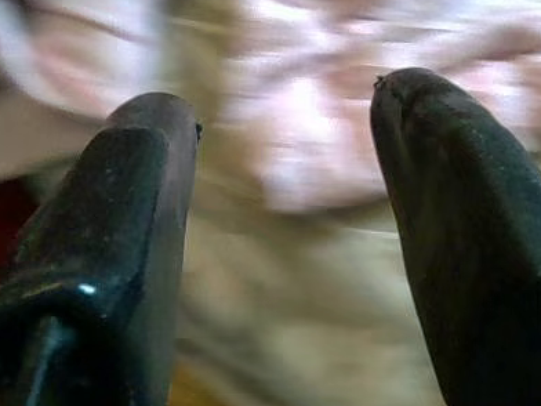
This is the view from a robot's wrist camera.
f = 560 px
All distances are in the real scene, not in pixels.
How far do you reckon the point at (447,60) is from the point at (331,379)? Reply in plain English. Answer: As the crow flies, the point at (447,60) to the point at (331,379) is 5.8 inches.
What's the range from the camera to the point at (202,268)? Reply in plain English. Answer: The picture puts the point at (202,268) at a depth of 10.2 inches.
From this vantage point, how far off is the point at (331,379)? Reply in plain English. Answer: The point at (331,379) appears at a camera distance of 9.4 inches.
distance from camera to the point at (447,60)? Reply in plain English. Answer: The point at (447,60) is at a depth of 9.4 inches.
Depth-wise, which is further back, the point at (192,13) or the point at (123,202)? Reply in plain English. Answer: From the camera's viewpoint, the farther of the point at (192,13) and the point at (123,202) is the point at (192,13).
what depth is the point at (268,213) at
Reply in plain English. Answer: The point at (268,213) is at a depth of 9.5 inches.
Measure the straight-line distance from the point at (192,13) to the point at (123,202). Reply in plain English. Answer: In the real scene, the point at (192,13) and the point at (123,202) are separated by 9.0 inches, point to point.
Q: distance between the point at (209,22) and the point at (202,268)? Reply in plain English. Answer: The distance of the point at (209,22) from the point at (202,268) is about 4.6 inches.
